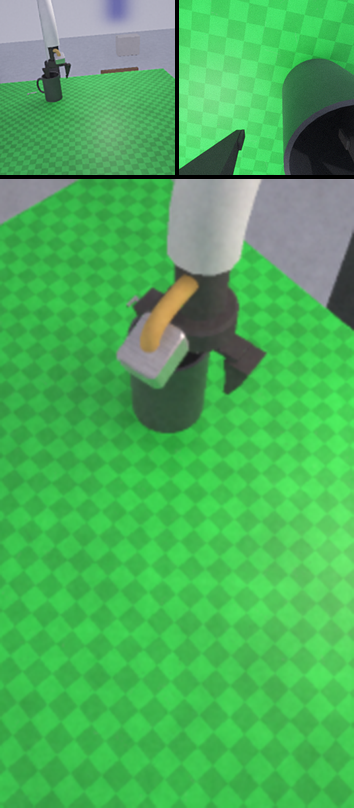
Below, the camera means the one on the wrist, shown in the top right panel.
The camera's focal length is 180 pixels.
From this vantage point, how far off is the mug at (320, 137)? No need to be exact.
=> 17 centimetres
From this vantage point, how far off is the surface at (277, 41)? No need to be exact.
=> 18 centimetres
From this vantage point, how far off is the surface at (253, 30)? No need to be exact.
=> 18 centimetres
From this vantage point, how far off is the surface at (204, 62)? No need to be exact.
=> 19 centimetres
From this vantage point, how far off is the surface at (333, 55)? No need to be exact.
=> 18 centimetres
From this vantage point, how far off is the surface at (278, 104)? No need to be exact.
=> 20 centimetres
